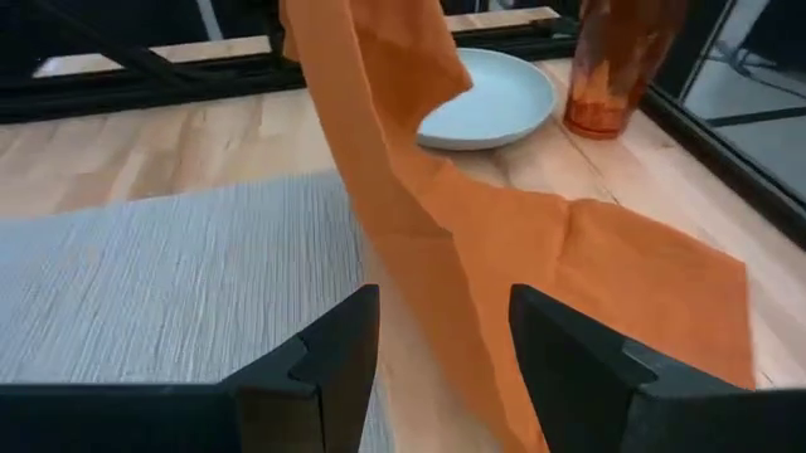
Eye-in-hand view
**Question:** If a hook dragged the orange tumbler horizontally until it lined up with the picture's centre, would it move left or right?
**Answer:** left

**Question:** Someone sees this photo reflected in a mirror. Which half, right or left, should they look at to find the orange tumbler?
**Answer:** left

